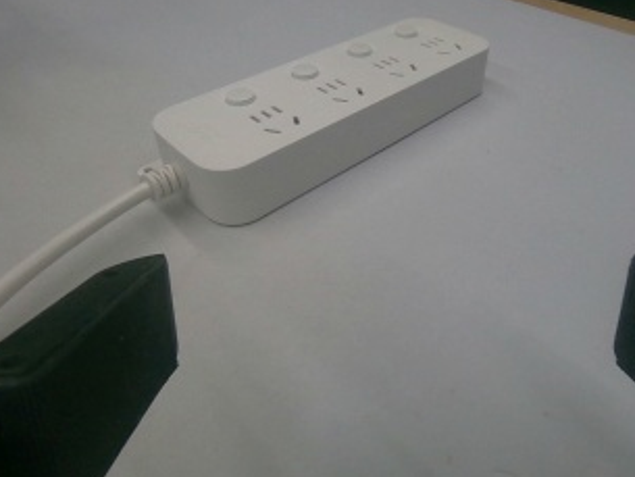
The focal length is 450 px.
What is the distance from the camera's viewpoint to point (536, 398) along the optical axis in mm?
145

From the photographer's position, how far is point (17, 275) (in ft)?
0.55

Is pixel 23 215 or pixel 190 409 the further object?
pixel 23 215

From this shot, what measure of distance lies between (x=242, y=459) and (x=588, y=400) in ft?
0.37

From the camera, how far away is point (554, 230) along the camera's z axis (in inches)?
7.90

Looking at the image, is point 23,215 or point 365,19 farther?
point 365,19

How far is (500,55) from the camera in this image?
334 millimetres

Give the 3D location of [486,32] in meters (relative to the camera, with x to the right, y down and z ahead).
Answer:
(0.141, -0.172, 0.367)

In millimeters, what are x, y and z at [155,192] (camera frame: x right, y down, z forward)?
(-70, -20, 200)

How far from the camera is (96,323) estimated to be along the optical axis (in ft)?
0.22

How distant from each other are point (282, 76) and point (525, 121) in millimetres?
148

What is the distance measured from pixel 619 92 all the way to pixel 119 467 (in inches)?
13.69

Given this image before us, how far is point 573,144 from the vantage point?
0.25 metres

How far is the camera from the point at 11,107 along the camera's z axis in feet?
0.97

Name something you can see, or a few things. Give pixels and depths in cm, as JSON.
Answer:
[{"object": "power strip", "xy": [321, 109], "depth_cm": 22.0}]

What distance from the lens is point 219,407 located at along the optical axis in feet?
0.49

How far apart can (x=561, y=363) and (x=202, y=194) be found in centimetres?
15.7

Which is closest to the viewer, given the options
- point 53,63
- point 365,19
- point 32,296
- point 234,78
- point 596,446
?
point 596,446
